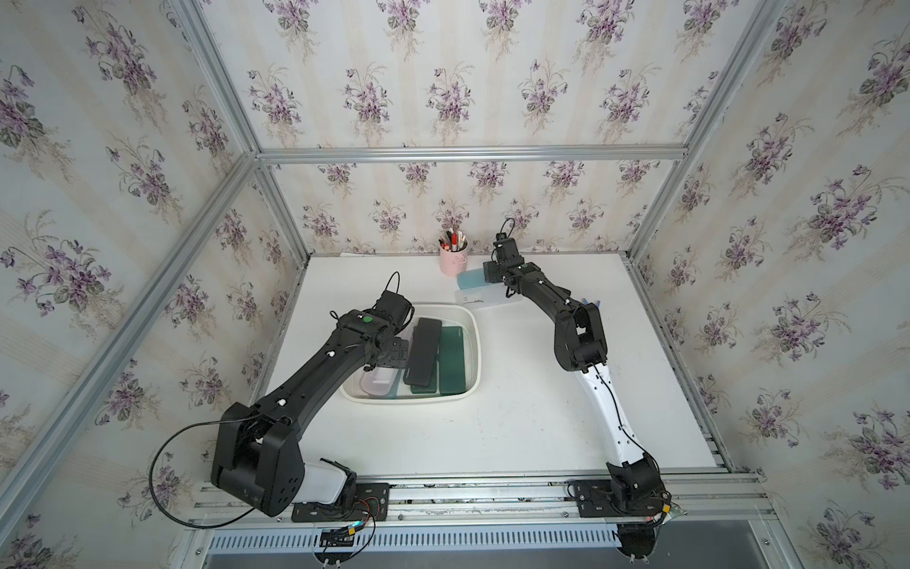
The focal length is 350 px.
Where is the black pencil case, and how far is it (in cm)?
(423, 347), 96.1 cm
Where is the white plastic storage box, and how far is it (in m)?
(443, 341), 0.993 m
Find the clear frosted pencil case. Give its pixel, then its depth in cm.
(376, 382), 87.0 cm
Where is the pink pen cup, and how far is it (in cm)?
(452, 263), 111.6 cm
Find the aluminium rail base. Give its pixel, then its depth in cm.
(439, 513), 73.5 cm
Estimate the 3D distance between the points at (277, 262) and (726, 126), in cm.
131.4
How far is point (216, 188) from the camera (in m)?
0.82
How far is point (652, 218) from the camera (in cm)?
113.6
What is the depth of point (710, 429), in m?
0.90
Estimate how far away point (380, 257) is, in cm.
124.2
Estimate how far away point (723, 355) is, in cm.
89.0
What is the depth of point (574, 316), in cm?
73.2
